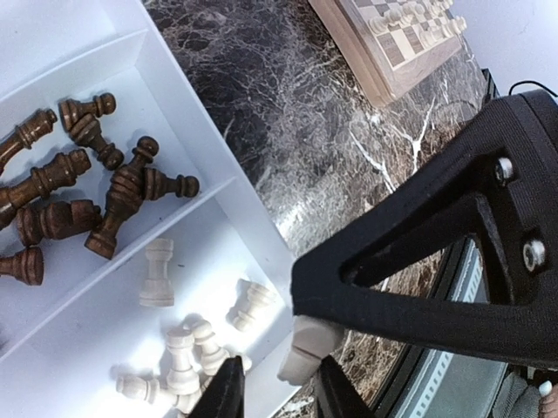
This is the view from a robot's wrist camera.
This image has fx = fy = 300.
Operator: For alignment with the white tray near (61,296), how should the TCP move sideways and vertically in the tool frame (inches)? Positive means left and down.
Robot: [3.8, -0.3]
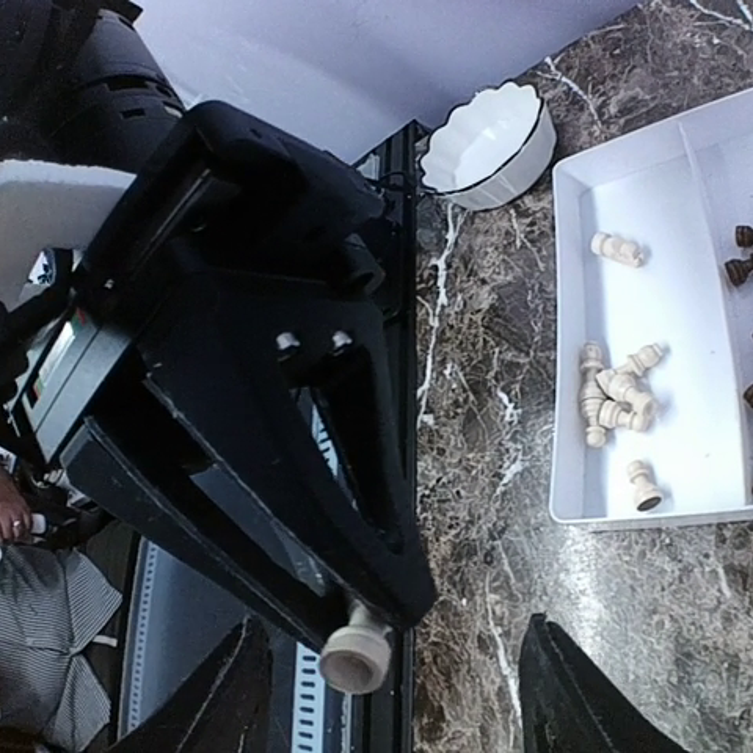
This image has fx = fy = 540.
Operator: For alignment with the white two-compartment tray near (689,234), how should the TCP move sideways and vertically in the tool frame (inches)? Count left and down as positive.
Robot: [-7.5, -1.6]
